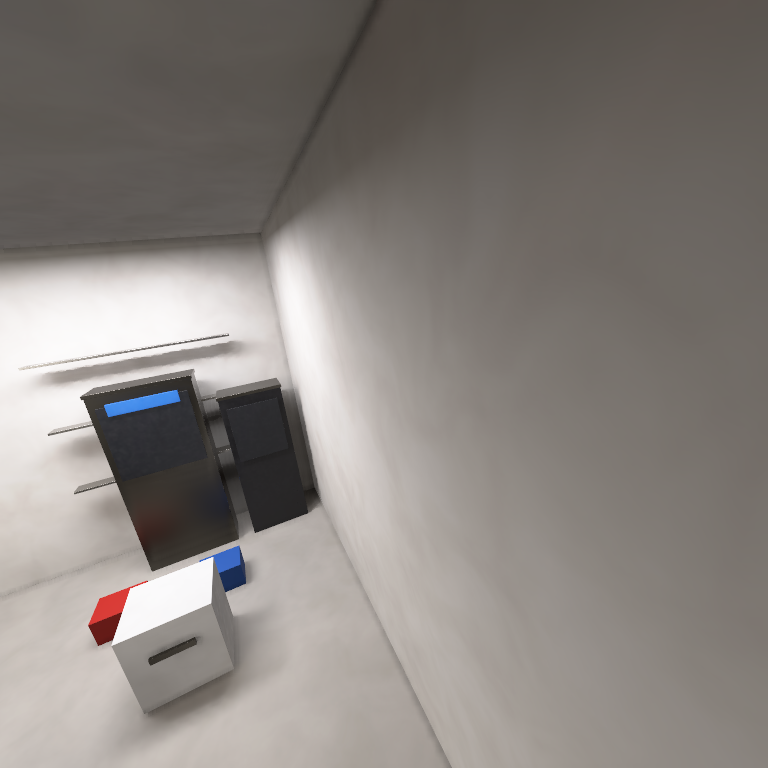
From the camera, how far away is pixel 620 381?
0.47m

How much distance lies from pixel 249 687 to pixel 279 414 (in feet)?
6.45

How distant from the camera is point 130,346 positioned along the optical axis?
304.8 centimetres

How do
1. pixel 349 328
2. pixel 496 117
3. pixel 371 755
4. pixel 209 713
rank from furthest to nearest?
pixel 209 713 > pixel 371 755 > pixel 349 328 > pixel 496 117

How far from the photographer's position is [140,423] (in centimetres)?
279.9

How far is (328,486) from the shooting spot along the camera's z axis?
3090 millimetres

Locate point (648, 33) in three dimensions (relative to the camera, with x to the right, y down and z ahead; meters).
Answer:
(0.280, -0.371, 0.360)

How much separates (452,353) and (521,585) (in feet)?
1.84

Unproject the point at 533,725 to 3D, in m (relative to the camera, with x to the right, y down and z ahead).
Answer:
(0.386, 0.882, 0.879)

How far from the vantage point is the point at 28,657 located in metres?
2.44

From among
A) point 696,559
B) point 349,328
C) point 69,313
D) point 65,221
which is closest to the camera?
point 696,559

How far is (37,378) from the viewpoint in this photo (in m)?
2.83

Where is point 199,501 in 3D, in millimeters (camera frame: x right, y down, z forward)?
(-1703, 1085, 3141)

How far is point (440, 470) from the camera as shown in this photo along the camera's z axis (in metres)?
1.02

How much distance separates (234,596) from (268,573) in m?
0.29

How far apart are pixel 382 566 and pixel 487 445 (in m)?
1.49

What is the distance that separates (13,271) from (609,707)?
4127 millimetres

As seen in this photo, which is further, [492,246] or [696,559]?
[492,246]

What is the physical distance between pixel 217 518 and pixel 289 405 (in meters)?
1.28

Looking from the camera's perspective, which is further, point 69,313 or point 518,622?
point 69,313

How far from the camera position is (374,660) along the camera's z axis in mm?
2127

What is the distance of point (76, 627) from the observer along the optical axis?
8.640 feet

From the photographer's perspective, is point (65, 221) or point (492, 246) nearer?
point (492, 246)
